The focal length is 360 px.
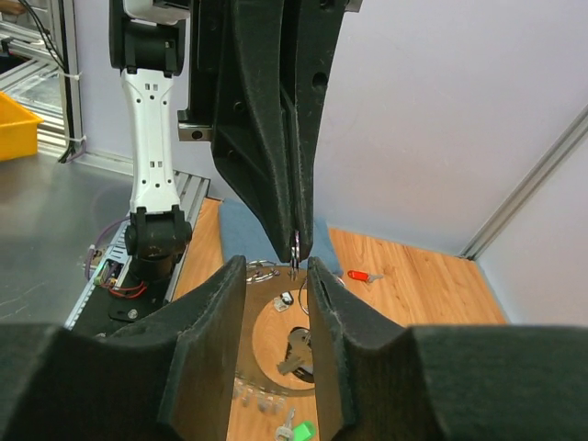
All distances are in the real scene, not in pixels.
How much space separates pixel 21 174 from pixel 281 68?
2.420 ft

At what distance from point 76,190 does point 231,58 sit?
0.669m

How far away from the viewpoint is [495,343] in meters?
0.033

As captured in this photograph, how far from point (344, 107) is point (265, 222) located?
61.7cm

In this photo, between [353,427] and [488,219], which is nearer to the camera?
[353,427]

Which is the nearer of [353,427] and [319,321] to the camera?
[353,427]

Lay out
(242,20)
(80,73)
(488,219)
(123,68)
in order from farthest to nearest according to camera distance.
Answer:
(488,219) → (80,73) → (123,68) → (242,20)

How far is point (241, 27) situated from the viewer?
14.1 cm

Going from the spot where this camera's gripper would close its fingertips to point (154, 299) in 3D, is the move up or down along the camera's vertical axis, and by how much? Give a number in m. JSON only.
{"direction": "down", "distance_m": 0.109}

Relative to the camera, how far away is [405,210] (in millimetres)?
905

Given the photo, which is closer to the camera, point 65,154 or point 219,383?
point 219,383

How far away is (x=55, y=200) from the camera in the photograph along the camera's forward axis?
2.170 ft

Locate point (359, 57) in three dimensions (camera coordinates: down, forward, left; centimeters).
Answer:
(-30.5, 67.5, -13.0)

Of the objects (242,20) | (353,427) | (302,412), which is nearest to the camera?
(353,427)

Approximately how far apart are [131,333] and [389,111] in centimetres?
75.4

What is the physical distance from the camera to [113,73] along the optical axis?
0.691 m

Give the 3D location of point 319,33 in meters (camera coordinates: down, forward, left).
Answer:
(-0.080, 0.153, -0.012)

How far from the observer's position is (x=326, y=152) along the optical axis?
2.634 feet

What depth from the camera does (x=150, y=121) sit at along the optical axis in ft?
1.590

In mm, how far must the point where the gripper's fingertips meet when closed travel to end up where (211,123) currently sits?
97

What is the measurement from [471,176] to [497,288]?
0.938 feet

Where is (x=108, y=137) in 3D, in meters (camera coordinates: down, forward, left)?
(-0.177, 0.778, 0.399)

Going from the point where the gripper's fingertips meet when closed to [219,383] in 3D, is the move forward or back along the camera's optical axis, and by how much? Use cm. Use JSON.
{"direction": "back", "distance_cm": 5.8}

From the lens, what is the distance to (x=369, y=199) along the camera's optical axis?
88.2 centimetres

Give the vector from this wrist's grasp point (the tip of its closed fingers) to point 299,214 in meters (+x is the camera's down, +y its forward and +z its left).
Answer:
(-0.021, 0.012, -0.010)

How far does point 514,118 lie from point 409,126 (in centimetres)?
22.2

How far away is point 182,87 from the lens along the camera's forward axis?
700 millimetres
